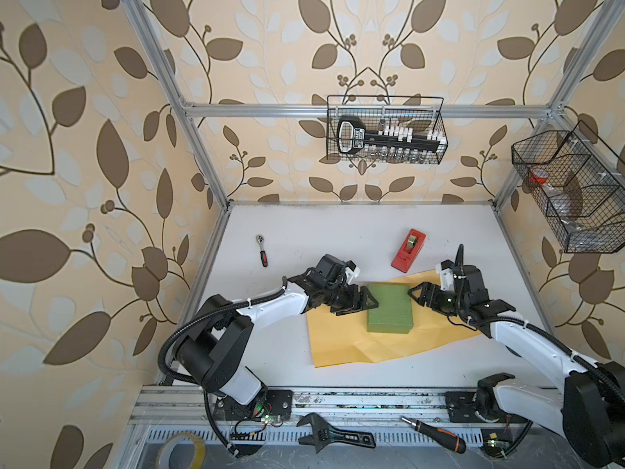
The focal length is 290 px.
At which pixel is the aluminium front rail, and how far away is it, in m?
(379, 412), 0.744 m
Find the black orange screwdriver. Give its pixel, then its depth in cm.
(440, 436), 69.3 cm
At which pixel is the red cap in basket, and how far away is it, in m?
(538, 175), 0.897 m
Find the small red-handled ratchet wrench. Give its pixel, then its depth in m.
(260, 239), 1.091 m
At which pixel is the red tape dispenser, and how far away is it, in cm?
(411, 247), 101.6 cm
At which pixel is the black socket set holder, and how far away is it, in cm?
(353, 136), 85.3 cm
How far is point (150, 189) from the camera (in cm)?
81.7
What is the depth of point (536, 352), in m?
0.504
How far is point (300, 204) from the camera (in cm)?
123.2
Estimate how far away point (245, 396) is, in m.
0.617
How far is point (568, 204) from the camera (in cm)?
80.2
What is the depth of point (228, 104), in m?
0.932
